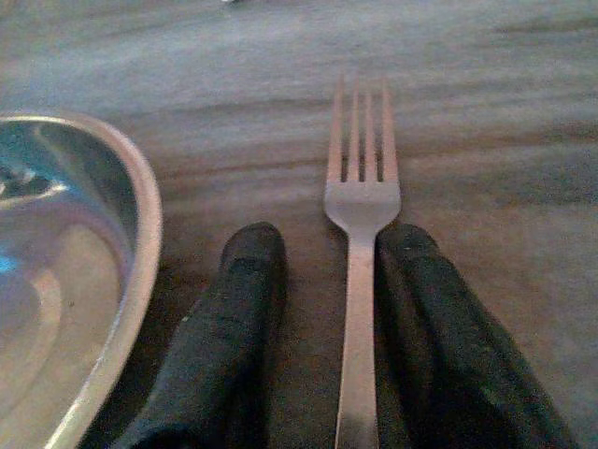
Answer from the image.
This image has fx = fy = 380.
Need depth of the fork at (360,205) from the camera.
1. 20.7 centimeters 2. 37.5 centimeters 3. 67.9 centimeters 4. 11.4 centimeters
4
From the camera's point of view, is pixel (69,34) or pixel (262,231) farther away?
1. pixel (69,34) 2. pixel (262,231)
1
If I'm looking through this camera, how far away is pixel (336,291)?
1. 9.9 centimeters 2. 6.7 centimeters
1
